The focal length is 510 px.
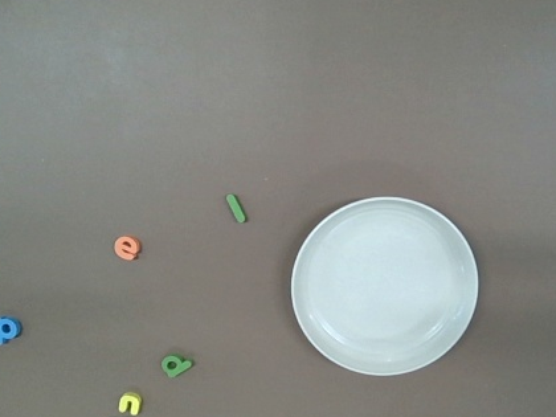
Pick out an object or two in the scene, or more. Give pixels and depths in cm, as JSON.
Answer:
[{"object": "beige plate", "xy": [384, 285], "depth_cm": 55.4}]

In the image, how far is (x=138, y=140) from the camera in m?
0.568

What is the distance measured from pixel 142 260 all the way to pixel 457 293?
0.351 meters

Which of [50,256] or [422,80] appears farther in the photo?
[50,256]

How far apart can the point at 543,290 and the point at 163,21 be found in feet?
1.623

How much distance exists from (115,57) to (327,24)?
0.222m

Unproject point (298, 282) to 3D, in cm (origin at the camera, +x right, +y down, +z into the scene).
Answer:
(2.3, 8.0, 54.9)

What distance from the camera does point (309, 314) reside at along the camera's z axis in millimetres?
559

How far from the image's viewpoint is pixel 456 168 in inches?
20.92

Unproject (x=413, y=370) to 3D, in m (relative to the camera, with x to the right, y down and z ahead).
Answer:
(0.156, 0.186, 0.566)

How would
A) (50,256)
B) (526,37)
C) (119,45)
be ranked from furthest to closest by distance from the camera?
(50,256) > (119,45) > (526,37)

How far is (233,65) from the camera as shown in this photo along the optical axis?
21.45 inches

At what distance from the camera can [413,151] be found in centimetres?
53.4

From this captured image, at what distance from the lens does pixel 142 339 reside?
600 millimetres

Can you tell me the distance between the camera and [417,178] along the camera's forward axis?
0.537 metres

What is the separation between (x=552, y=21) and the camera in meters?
0.501

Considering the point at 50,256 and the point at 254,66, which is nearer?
the point at 254,66

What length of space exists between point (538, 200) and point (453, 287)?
0.129m
